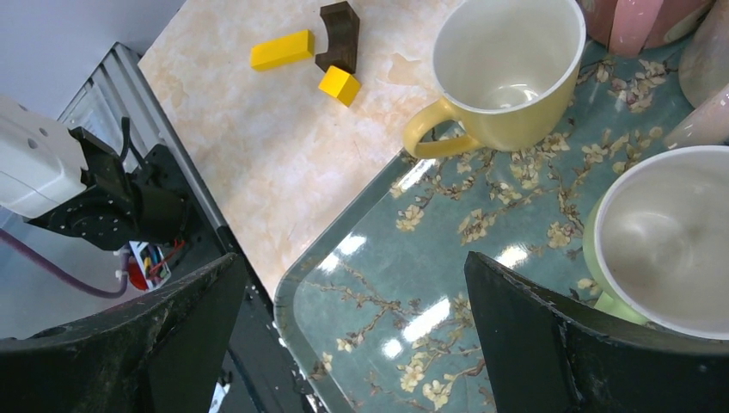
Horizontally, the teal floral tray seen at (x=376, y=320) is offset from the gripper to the right.
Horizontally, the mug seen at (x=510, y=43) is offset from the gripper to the right.
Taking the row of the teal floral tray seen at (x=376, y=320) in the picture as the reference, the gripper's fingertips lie above it.
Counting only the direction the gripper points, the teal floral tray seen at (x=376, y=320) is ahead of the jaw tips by 5.1 cm.
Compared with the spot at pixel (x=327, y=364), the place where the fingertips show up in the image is higher.
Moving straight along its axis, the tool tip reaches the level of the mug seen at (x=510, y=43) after 15.9 cm.
